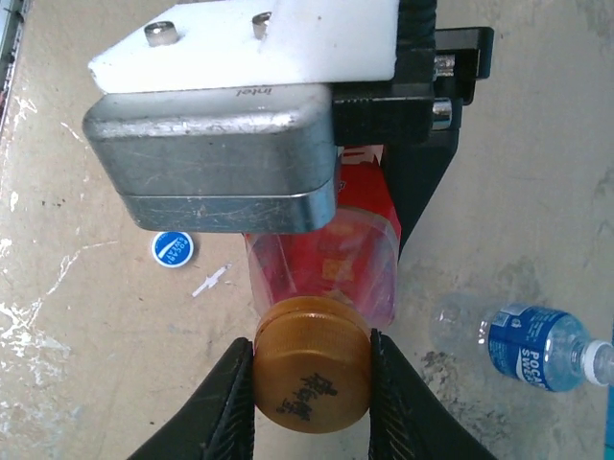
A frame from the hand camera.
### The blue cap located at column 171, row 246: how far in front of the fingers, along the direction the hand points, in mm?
In the pointing direction, the distance still to close between the jaws and the blue cap located at column 171, row 246 is 164 millimetres.

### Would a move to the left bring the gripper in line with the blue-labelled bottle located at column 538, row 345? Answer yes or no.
no

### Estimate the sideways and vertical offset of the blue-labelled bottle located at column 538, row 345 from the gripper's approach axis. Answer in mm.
Aligning the claw with the blue-labelled bottle located at column 538, row 345 in the tool frame takes 170 millimetres right and 135 millimetres down.

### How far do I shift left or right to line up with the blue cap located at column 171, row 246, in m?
The horizontal offset in the image from the tool tip to the blue cap located at column 171, row 246 is 0.102 metres left.

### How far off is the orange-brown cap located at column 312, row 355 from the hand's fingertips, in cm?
The straight-line distance between the gripper tips and the orange-brown cap located at column 312, row 355 is 1.8 centimetres.

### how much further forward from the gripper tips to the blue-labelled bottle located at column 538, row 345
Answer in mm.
The forward offset of the blue-labelled bottle located at column 538, row 345 from the gripper's fingertips along the gripper's axis is 139 millimetres.

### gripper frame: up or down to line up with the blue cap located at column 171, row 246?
For pointing at the blue cap located at column 171, row 246, the required vertical shift in the gripper's frame is down.

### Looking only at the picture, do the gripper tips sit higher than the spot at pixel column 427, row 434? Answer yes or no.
Yes.

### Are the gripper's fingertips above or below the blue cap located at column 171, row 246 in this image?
In the image, the gripper's fingertips are below the blue cap located at column 171, row 246.

